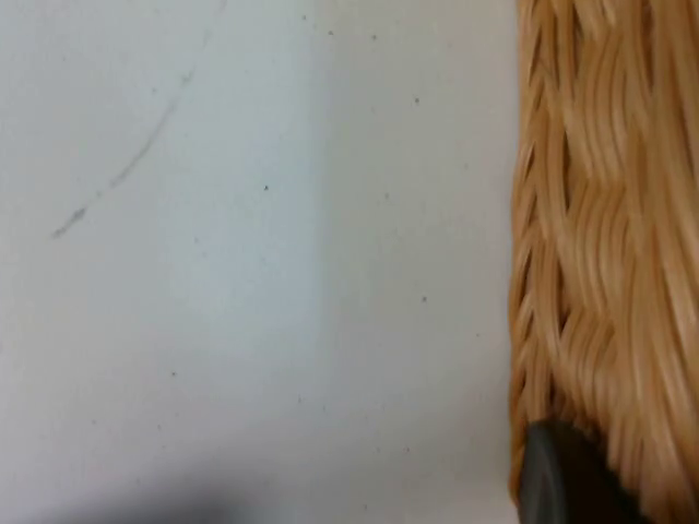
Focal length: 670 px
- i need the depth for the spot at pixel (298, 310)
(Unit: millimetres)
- 141 mm
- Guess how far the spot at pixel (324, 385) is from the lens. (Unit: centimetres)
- 14.5 cm
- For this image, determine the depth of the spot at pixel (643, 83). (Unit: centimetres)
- 10.4 cm
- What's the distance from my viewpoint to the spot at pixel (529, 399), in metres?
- 0.143 m
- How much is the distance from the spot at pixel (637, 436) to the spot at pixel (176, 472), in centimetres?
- 8.5 cm
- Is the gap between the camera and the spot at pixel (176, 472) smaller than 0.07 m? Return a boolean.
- False
